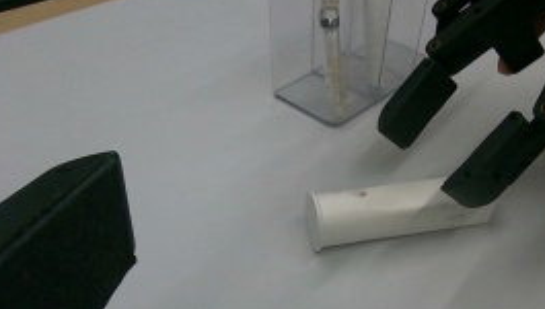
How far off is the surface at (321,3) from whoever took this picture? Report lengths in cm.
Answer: It's 23.8 centimeters away.
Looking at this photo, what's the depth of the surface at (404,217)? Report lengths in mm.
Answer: The depth is 197 millimeters.
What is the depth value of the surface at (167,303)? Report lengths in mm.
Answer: 186 millimeters from the camera.
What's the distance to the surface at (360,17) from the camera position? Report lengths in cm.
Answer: Estimated at 24.5 centimeters.
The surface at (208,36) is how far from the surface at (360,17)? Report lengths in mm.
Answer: Best guess: 175 millimeters.
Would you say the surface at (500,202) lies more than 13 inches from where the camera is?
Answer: no
